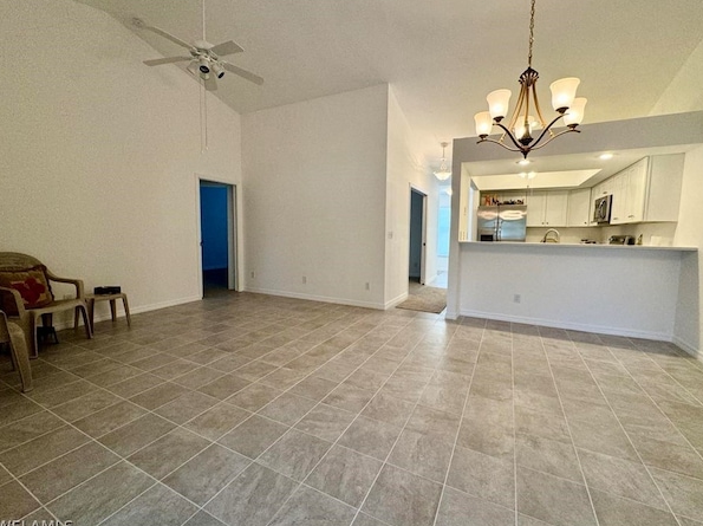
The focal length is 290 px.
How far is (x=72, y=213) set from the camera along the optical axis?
3.59 m

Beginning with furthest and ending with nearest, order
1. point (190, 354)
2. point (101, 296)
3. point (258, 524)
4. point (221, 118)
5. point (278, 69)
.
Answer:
point (221, 118)
point (278, 69)
point (101, 296)
point (190, 354)
point (258, 524)

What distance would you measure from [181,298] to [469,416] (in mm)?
4668

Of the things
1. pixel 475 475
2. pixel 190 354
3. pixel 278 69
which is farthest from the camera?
pixel 278 69

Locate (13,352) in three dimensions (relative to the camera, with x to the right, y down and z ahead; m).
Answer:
(-2.49, 0.66, 2.20)

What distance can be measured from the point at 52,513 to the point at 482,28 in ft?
15.8

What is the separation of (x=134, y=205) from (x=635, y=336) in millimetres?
6734

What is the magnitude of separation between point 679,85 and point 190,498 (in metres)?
5.95

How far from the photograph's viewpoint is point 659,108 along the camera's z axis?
12.3 feet

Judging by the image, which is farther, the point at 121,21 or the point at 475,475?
the point at 121,21

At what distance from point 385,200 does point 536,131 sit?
2108mm

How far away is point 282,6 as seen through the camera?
10.4ft

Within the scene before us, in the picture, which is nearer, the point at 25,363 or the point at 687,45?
the point at 25,363

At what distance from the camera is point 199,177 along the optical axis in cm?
494

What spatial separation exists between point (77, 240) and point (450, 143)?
257 inches

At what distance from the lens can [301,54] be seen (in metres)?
3.86

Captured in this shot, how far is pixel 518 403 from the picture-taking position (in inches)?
81.4

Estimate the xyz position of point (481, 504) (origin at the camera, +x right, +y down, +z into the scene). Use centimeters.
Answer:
(59, 109, 131)

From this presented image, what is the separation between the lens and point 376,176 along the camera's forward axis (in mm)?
4406

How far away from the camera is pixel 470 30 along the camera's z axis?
305cm

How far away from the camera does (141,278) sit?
4319 mm

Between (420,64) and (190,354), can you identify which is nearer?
(190,354)

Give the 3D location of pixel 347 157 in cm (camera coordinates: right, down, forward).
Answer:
(-5, -171, 460)
